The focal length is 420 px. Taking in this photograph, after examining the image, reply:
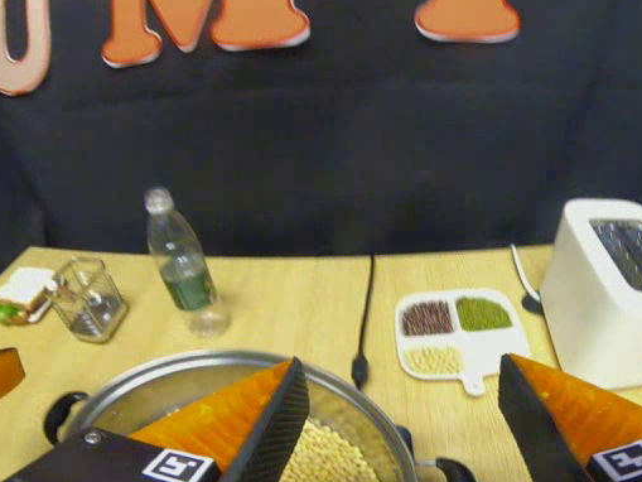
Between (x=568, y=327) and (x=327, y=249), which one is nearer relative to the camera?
(x=568, y=327)

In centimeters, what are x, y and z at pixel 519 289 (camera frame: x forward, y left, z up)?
(52.5, -28.0, -8.7)

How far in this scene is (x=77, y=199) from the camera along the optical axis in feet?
2.35

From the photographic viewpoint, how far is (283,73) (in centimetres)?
54.5

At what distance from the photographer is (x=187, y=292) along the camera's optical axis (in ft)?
1.55

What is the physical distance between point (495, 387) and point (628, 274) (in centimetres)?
20.0

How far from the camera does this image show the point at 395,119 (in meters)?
0.57

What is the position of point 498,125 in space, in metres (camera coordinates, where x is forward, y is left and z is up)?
(0.547, -0.270, 0.198)

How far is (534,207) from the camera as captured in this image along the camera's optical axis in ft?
2.05

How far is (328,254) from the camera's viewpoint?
73.0 cm

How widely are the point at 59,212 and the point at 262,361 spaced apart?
67.9cm

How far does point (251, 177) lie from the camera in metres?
0.65

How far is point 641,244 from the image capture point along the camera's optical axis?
1.094ft

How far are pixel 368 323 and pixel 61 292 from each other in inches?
17.11

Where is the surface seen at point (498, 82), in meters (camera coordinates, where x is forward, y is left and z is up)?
(0.505, -0.257, 0.263)

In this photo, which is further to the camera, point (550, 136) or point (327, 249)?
point (327, 249)

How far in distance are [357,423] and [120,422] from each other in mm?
213

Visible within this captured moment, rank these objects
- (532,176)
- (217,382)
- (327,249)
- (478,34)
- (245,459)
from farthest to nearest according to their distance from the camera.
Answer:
(327,249)
(532,176)
(478,34)
(217,382)
(245,459)

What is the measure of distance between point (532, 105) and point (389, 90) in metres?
0.23

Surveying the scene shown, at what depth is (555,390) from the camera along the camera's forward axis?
0.10 meters

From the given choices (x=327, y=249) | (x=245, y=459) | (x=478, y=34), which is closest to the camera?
(x=245, y=459)

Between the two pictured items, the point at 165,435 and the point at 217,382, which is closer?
the point at 165,435

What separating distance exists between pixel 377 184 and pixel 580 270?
1.195 feet
